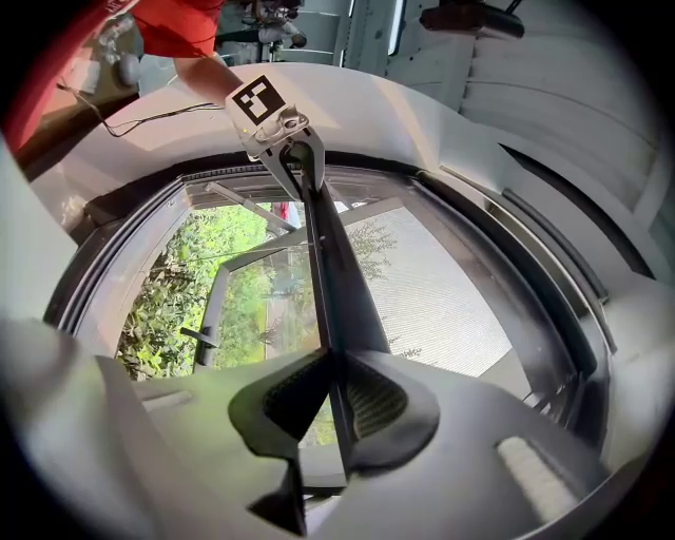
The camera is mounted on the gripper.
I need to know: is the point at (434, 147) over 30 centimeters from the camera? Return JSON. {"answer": true}
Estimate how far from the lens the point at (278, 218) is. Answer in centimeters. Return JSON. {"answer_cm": 51.0}
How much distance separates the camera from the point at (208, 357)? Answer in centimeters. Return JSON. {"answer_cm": 35.3}
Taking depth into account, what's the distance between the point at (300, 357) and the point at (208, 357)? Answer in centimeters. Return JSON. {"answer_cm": 47.3}
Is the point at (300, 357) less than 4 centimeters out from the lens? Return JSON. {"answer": false}
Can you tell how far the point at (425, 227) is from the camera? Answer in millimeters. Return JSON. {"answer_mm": 442}
